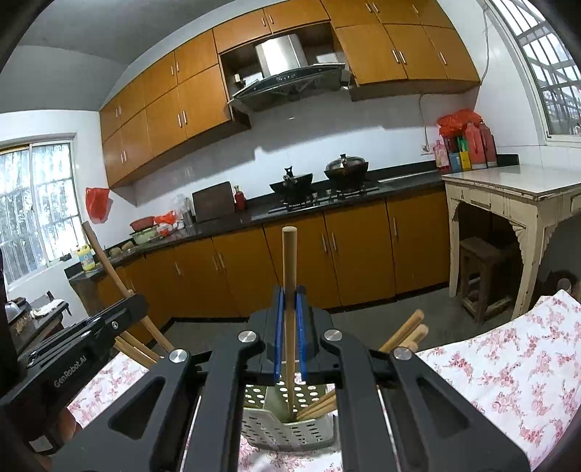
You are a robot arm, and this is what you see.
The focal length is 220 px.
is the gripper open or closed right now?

The gripper is closed around an upright wooden stick.

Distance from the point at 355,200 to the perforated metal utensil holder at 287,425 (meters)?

Approximately 1.18 meters

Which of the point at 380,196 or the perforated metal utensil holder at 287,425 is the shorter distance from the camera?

The perforated metal utensil holder at 287,425

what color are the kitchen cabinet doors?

The cabinet doors are brown.

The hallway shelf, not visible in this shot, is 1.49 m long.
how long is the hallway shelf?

1.49 m

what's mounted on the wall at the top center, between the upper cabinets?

A range hood.

